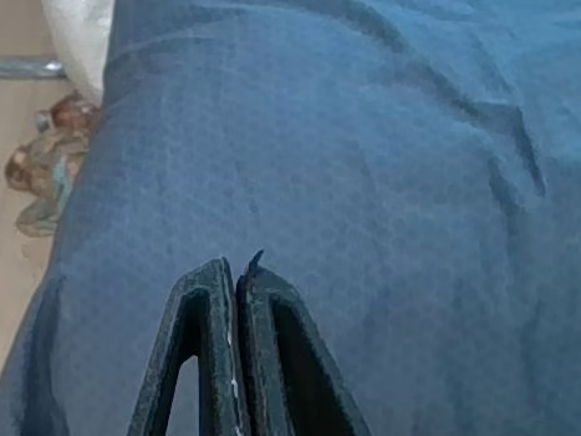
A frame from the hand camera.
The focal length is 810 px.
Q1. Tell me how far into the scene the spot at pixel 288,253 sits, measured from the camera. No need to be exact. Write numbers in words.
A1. Thirty-seven centimetres.

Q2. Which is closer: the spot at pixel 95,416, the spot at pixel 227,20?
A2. The spot at pixel 95,416.

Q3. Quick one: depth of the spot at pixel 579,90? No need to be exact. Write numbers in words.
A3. Forty-three centimetres.

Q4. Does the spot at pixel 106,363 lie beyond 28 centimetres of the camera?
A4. Yep.

